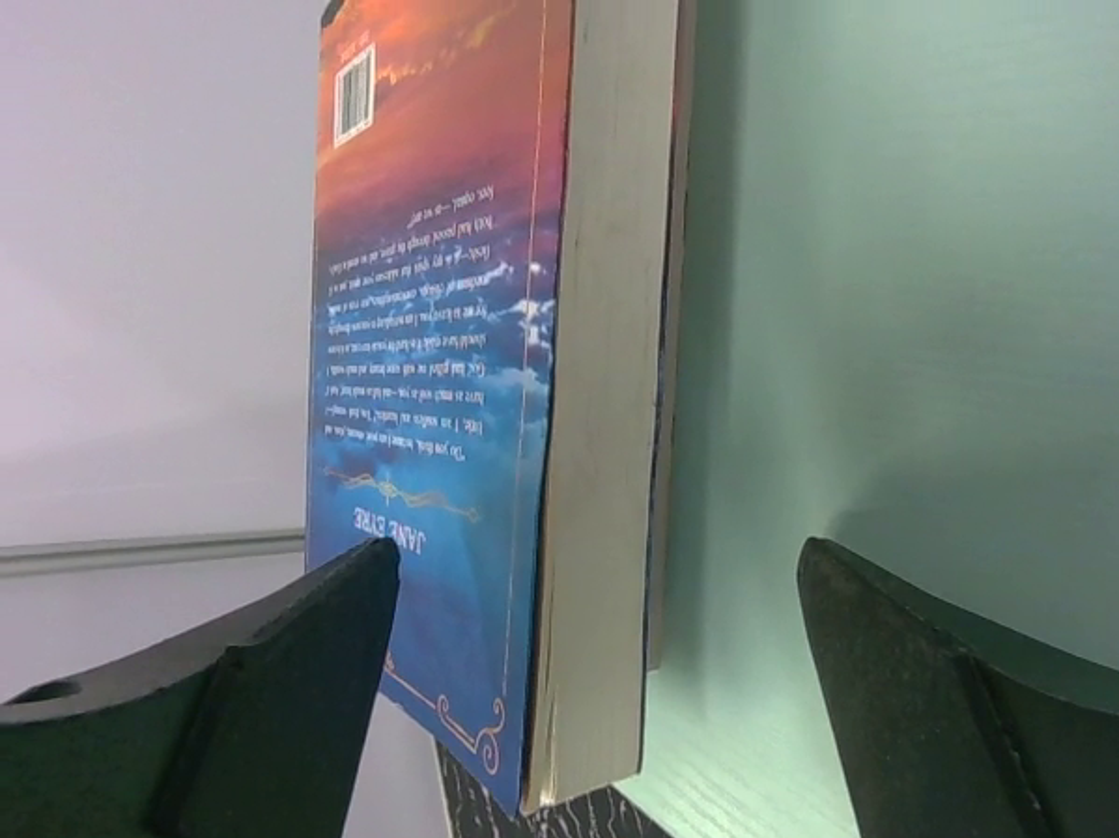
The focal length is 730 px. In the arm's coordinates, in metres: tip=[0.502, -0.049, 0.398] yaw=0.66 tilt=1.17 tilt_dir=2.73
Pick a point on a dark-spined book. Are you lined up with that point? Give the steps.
Dark-spined book: at (495, 159)
Spot straight below the gripper: (596, 551)
Error right in the image ≈ -0.019 m
Error up in the image ≈ 0.085 m
Image right, in the arm's axes = (cos(yaw), sin(yaw)) = (cos(0.66), sin(0.66)) = (0.790, 0.613)
Image up, in the arm's axes = (-sin(yaw), cos(yaw)) = (-0.613, 0.790)
Move = error right · image right + error up · image up = -0.019 · (0.790, 0.613) + 0.085 · (-0.613, 0.790) = (-0.067, 0.056) m
Target = tip + move = (0.502, -0.049) + (-0.067, 0.056) = (0.435, 0.007) m
Distance to move = √((-0.067)² + 0.056²) = 0.087 m
Lined up (within 0.02 m)? 0.087 ≥ 0.02, so no
